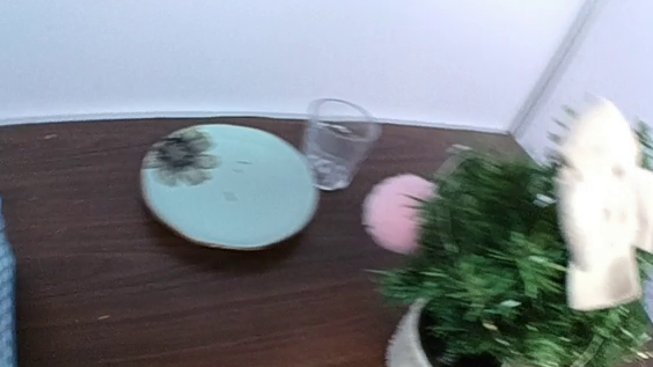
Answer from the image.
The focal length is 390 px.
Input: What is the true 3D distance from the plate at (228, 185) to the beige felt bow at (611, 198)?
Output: 37.6 cm
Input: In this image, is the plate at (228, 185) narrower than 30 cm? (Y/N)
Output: Y
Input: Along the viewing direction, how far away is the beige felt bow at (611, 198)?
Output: 14.3 cm
